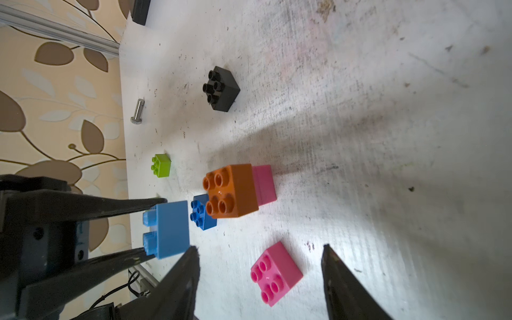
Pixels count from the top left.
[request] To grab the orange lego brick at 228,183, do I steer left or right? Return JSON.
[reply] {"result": "left"}
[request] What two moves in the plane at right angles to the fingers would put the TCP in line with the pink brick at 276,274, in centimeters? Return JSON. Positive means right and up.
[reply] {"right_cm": 1.2, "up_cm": -5.2}
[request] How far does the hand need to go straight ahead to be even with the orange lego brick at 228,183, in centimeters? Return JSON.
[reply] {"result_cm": 3.6}
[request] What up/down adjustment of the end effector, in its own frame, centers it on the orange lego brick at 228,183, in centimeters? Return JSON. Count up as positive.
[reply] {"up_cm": 2.0}
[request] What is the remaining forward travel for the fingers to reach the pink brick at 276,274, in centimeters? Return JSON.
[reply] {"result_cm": 2.5}
